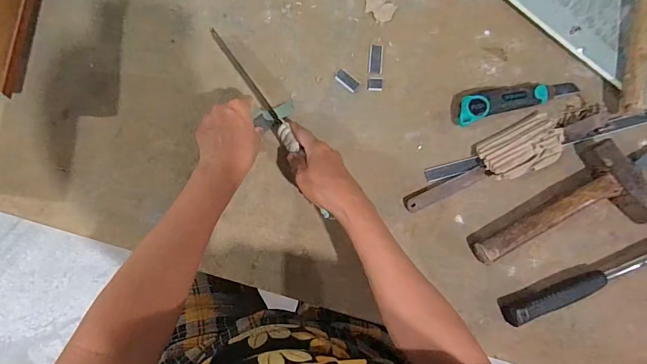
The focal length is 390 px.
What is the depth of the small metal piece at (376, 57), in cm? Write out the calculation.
Opposite edges: (377, 44), (374, 74)
True size across the line of sight ≈ 4.2 cm
Apparent size = √((377 - 374)² + (74 - 44)²) = 30 px
Depth = focal length × true size / apparent size = 390 × 4.2 / 30 = 54.6 cm
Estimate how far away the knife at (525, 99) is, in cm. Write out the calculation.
Opposite edges: (456, 119), (575, 85)
True size across the line of sight ≈ 17.0 cm
Apparent size = √((575 - 456)² + (119 - 85)²) = 124 px
Depth = focal length × true size / apparent size = 390 × 17.0 / 124 = 53.5 cm
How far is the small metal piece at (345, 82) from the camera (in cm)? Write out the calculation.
Opposite edges: (336, 72), (358, 90)
True size across the line of sight ≈ 3.9 cm
Apparent size = √((358 - 336)² + (90 - 72)²) = 28 px
Depth = focal length × true size / apparent size = 390 × 3.9 / 28 = 54.3 cm
